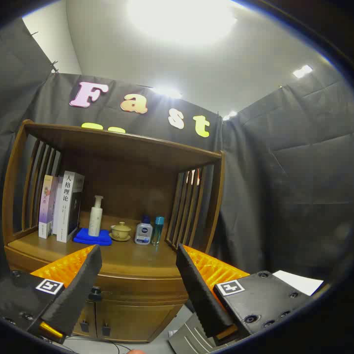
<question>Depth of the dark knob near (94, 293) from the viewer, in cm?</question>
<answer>about 26.7 cm</answer>
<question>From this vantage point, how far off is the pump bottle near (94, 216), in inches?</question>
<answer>about 20.2 in</answer>
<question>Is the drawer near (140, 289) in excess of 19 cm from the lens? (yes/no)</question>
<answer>yes</answer>
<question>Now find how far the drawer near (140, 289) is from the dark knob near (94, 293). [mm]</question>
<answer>about 123 mm</answer>
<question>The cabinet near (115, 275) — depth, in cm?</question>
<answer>about 29.5 cm</answer>
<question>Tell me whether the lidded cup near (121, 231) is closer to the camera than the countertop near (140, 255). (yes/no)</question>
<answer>no</answer>
